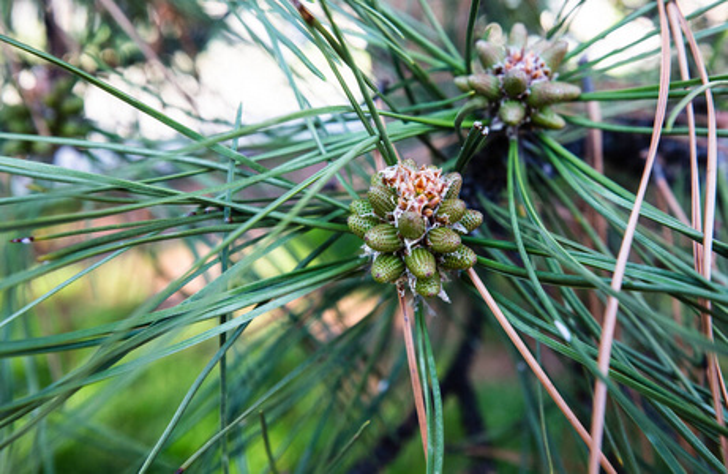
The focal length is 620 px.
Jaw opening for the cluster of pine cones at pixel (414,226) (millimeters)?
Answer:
roughly 36 mm
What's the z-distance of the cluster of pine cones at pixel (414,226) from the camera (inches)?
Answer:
roughly 5.8 in
